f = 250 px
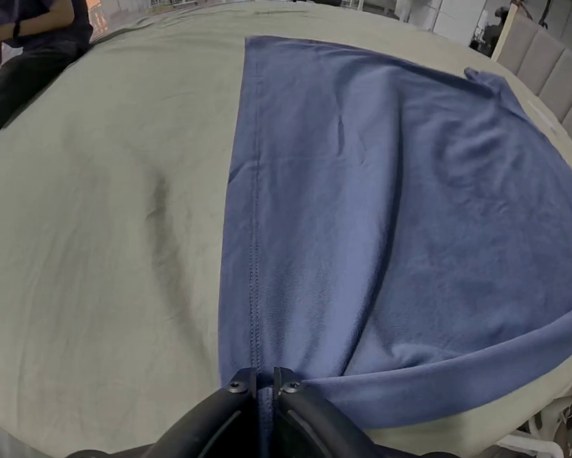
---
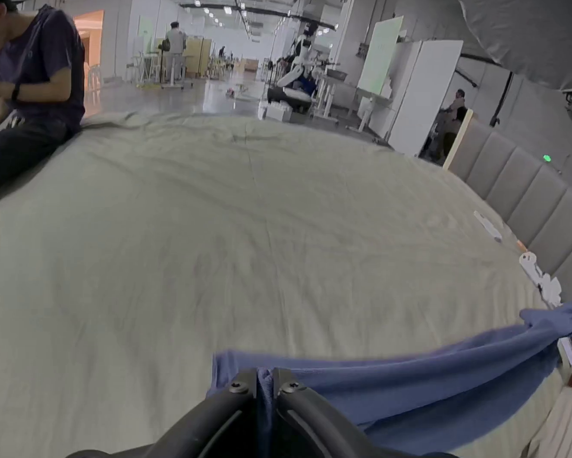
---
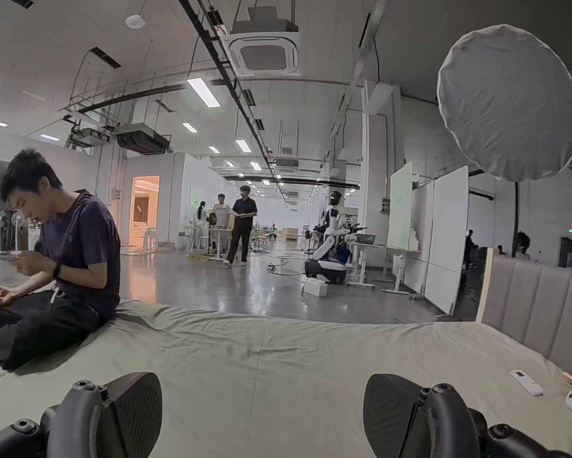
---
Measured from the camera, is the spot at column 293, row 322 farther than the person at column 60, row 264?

yes

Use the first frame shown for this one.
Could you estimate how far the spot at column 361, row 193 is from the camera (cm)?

roughly 15.7 cm

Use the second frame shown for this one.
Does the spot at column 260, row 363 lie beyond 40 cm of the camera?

no

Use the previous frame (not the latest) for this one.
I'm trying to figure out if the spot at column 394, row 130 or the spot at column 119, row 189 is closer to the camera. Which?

the spot at column 119, row 189

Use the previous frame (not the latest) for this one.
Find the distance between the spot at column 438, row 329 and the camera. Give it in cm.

roughly 28.3 cm

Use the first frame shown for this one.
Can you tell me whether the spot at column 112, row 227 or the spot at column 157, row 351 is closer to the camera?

the spot at column 157, row 351

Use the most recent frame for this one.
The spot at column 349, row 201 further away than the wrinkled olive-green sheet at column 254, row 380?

yes

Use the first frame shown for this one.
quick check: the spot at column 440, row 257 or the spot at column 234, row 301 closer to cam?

the spot at column 234, row 301

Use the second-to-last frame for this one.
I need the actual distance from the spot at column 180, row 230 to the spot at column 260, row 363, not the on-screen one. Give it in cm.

roughly 20.9 cm

